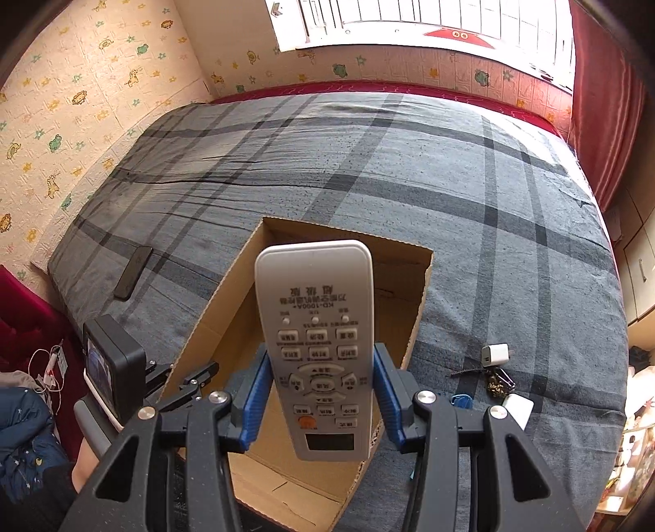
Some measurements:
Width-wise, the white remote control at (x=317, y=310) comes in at 46 millimeters.
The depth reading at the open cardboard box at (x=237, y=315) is 309 millimeters.
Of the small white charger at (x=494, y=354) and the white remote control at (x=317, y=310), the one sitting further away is the small white charger.
